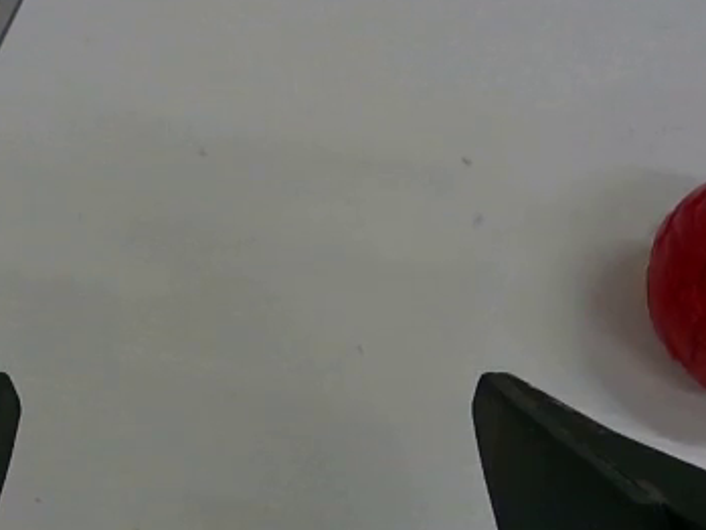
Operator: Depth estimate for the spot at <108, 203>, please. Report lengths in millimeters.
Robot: It's about 290 millimeters away.
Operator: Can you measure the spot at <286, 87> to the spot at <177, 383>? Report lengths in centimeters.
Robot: About 12.3 centimeters apart.
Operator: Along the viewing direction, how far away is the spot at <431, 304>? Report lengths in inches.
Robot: Estimated at 10.6 inches.
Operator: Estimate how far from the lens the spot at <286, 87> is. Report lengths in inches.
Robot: Somewhere near 12.1 inches.
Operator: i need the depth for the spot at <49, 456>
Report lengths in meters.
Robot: Roughly 0.250 meters from the viewpoint.
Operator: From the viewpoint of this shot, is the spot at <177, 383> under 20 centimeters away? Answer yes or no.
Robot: No
